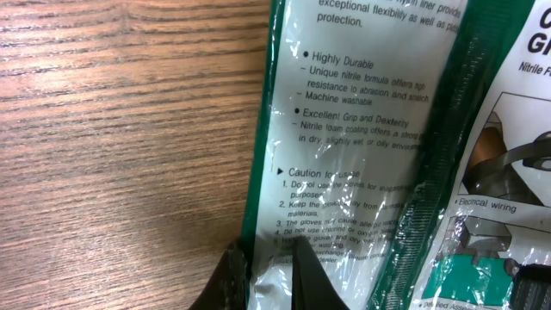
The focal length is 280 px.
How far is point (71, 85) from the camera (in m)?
0.073
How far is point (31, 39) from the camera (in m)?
0.068
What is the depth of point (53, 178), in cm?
7.8
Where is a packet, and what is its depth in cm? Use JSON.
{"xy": [358, 51], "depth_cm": 7.8}
